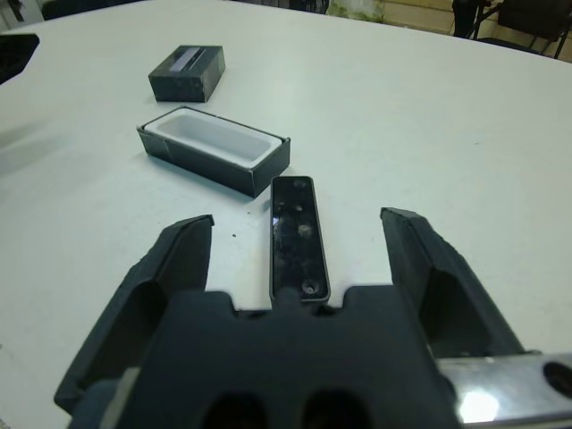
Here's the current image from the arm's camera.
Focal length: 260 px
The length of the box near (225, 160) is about 11.1 centimeters.
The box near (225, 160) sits 17.4 centimeters from the camera.
